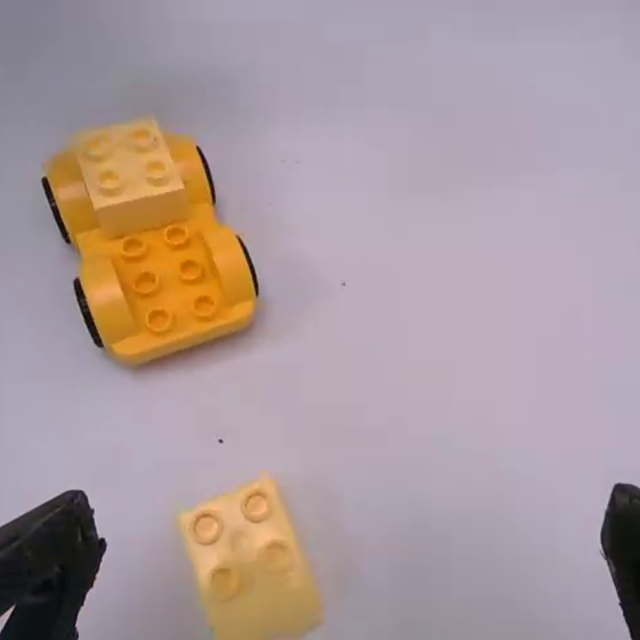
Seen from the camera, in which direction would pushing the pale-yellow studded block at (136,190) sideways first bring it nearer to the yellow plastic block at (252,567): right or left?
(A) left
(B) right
(B)
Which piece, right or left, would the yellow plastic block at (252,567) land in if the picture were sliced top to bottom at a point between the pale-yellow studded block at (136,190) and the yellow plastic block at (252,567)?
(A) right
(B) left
(A)
